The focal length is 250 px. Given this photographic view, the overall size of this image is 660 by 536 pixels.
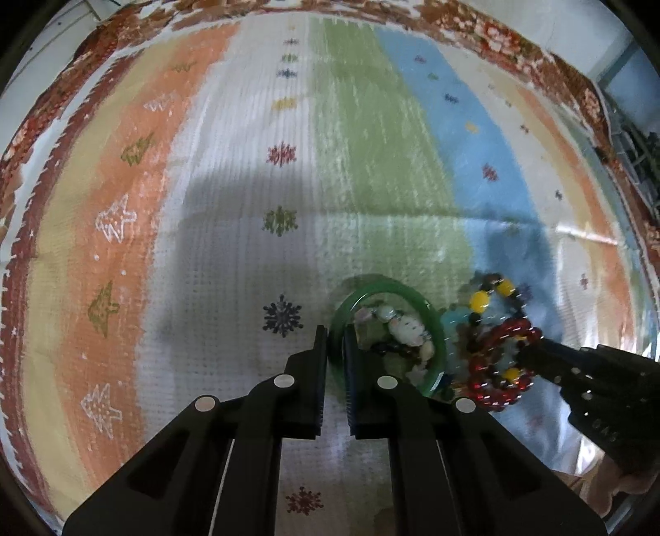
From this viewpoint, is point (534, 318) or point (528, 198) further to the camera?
point (528, 198)

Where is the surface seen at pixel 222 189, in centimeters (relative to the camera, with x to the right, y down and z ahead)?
(-7.6, -5.6, 15.4)

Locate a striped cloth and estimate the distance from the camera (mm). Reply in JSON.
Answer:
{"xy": [231, 215], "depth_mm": 149}

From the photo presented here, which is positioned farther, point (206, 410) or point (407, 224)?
point (407, 224)

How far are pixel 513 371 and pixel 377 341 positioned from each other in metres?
0.112

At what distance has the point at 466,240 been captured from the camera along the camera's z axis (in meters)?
0.172

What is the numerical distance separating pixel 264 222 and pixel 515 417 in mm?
238

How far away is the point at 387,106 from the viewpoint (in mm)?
203

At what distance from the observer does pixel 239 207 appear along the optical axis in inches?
5.98

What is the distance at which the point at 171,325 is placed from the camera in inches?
4.88

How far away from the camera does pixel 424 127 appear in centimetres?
20.2

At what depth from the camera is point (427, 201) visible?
0.176m

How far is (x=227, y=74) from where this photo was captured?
0.632 ft

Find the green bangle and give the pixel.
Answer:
[433, 326]

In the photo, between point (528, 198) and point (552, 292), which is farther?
point (528, 198)

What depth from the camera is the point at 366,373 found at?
85 mm

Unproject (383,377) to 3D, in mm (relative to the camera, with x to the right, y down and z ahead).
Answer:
(17, 36, 80)

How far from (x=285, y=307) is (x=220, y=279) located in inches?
1.65

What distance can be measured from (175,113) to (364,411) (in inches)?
10.57
